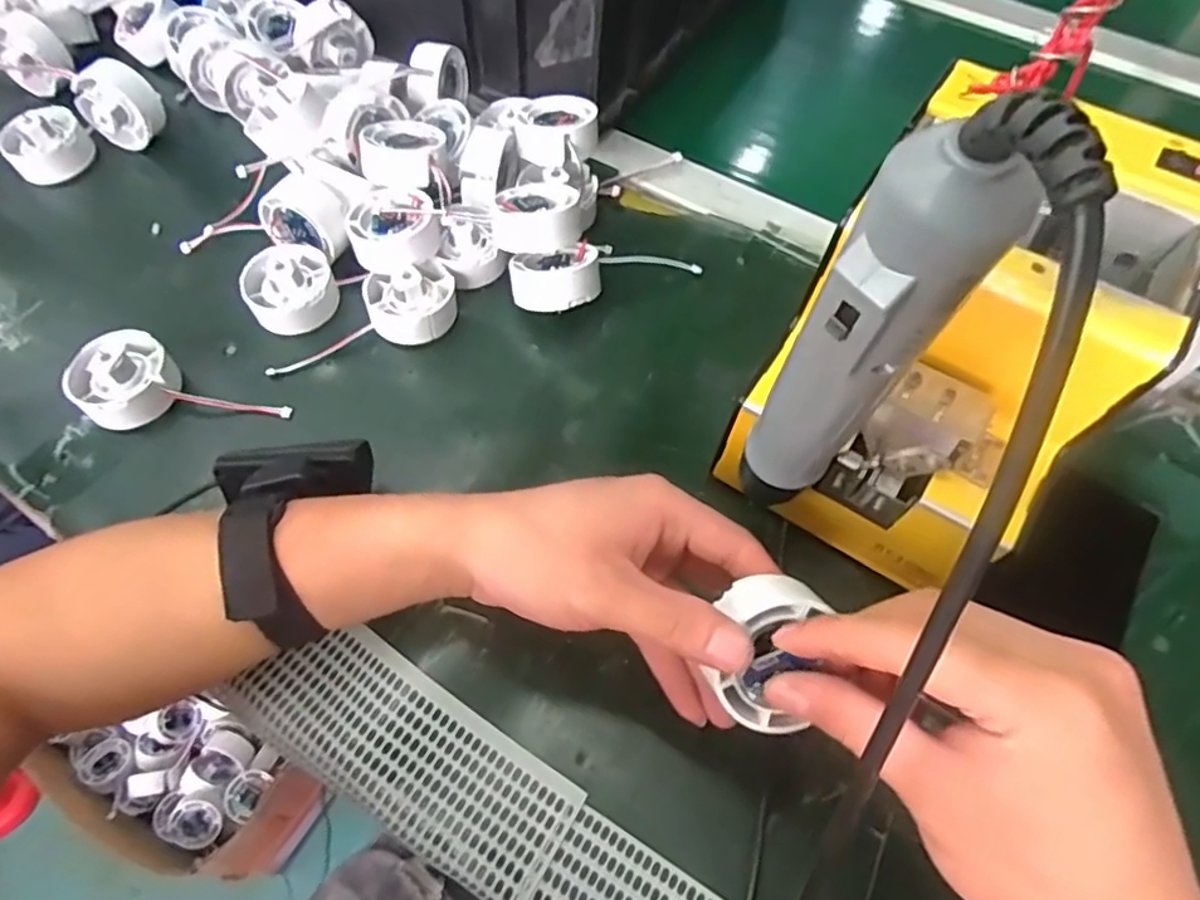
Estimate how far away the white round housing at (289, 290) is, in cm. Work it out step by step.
Endpoints: (239, 290), (339, 290)
Real size ≈ 6.3 cm
Size in pixels = 339 - 239 = 100 px
Focal length ≈ 700 px
Depth = focal length · real size / size in pixels = 700 · 6.3 / 100 = 44.1 cm
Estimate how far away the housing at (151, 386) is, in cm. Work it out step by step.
Endpoints: (92, 422), (292, 408)
Real size ≈ 11.5 cm
Size in pixels = √((292 - 92)² + (422 - 408)²) = 200 px
Depth = focal length · real size / size in pixels = 700 · 11.5 / 200 = 40.2 cm
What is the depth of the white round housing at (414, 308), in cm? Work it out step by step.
Endpoints: (363, 301), (457, 301)
Real size ≈ 5.8 cm
Size in pixels = 457 - 363 = 94 px
Depth = focal length · real size / size in pixels = 700 · 5.8 / 94 = 43.2 cm
